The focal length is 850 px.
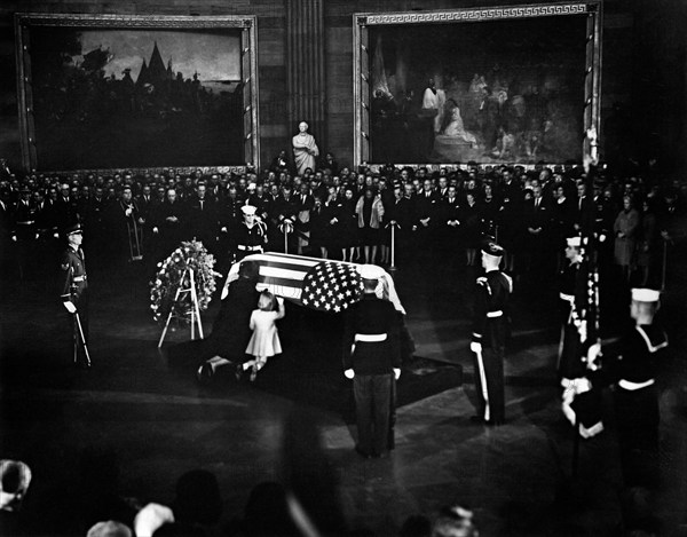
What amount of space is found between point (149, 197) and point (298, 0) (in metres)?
6.42

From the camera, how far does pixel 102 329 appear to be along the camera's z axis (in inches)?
484

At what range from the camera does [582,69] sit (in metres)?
18.8

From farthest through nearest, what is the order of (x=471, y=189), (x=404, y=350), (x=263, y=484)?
(x=471, y=189), (x=404, y=350), (x=263, y=484)

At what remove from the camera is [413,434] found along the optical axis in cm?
814

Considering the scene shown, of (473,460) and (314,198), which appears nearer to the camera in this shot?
(473,460)

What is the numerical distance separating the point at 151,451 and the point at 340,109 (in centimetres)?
1400

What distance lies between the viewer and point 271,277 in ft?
33.6

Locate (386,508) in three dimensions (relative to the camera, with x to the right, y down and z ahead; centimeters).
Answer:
(33, 187, 658)

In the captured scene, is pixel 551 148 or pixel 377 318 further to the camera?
pixel 551 148

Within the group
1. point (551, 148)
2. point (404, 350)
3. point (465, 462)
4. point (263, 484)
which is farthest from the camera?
point (551, 148)

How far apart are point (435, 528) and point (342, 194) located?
1308 centimetres

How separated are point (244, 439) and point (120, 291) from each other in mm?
7570

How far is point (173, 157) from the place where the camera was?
20375 millimetres

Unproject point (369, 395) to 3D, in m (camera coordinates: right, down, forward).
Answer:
(0.23, 1.14, 7.62)

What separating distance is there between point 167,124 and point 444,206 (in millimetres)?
7862

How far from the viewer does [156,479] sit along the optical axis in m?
7.19

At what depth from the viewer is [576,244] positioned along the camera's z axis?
8492 millimetres

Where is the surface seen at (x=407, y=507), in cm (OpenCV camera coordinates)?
(50, 187, 661)

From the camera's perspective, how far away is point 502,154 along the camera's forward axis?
1969 centimetres

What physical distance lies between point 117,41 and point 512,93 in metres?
9.33

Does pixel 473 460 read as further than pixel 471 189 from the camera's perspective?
No

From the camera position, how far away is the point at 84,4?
19625 millimetres
